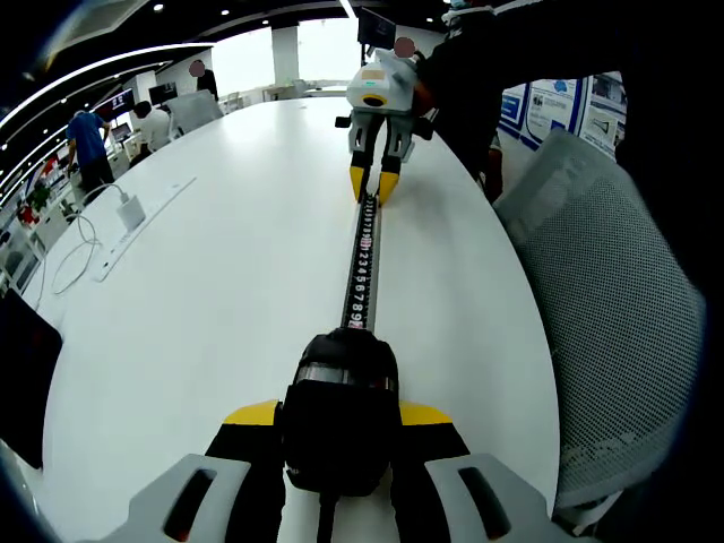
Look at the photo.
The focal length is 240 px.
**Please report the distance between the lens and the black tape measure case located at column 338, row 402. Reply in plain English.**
That's 7.4 centimeters.

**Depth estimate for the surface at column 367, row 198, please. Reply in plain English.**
Somewhere near 30.2 centimeters.

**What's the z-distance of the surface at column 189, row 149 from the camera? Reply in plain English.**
I'd say 58.9 centimeters.

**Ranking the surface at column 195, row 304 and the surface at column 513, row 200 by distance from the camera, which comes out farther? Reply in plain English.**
The surface at column 513, row 200 sits farther back.

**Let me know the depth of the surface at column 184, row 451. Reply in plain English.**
Around 11.7 centimeters.

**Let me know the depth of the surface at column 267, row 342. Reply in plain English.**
Around 18.3 centimeters.

